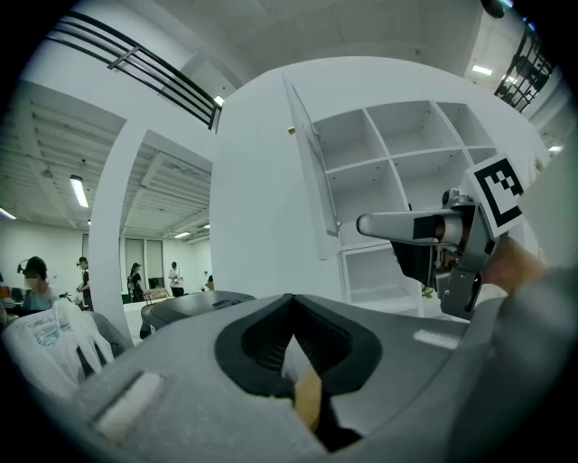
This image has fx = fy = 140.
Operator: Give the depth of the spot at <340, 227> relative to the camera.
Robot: Its depth is about 0.718 m.
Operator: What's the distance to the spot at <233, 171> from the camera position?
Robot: That's 1.151 m.
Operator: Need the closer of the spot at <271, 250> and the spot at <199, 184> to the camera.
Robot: The spot at <271, 250>, it seems.
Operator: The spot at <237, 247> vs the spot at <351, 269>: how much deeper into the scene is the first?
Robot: My estimate is 0.367 m.
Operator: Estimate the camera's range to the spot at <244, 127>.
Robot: Somewhere near 1.173 m.
